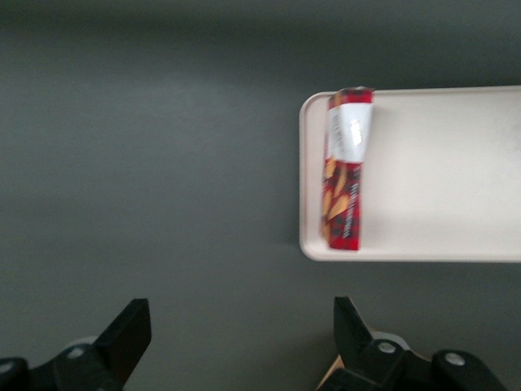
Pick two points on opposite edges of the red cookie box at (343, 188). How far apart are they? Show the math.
Physical size ≈ 20.6 cm
Edges: (339, 249), (351, 88)
Apparent size = √((351 - 339)² + (249 - 88)²) = 161 px
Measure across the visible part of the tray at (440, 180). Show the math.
Physical size ≈ 26.5 cm
Edges: (410, 90), (410, 260)
Apparent size = 260 - 90 = 170 px
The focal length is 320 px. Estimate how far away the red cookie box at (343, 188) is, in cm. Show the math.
Depth = focal length · physical size / apparent size = 320 · 20.6 / 161 = 40.9 cm
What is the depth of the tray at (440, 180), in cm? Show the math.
Depth = focal length · physical size / apparent size = 320 · 26.5 / 170 = 49.9 cm
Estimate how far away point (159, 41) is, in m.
0.495
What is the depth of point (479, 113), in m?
0.466
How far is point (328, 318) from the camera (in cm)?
54.1
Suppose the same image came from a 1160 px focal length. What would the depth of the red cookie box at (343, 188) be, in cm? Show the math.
Depth = focal length · physical size / apparent size = 1160 · 20.6 / 161 = 148.4 cm
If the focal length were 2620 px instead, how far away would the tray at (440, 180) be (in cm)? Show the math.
Depth = focal length · physical size / apparent size = 2620 · 26.5 / 170 = 408.4 cm
